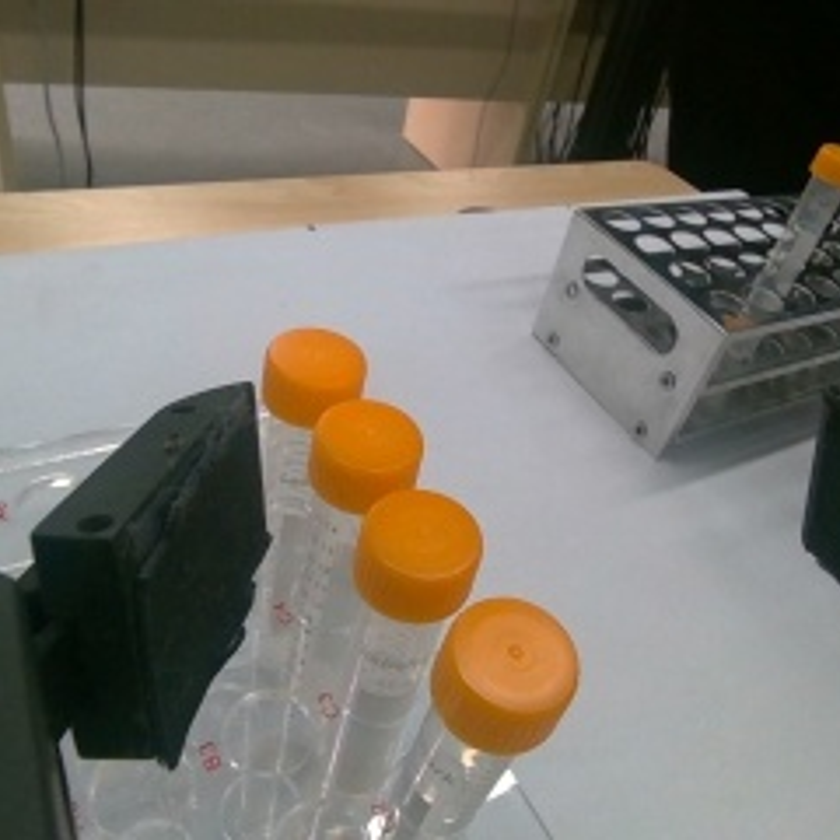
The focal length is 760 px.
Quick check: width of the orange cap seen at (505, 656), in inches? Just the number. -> 0.8
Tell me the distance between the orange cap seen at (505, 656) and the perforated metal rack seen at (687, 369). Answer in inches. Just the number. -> 9.3
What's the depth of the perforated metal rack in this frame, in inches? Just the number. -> 12.7
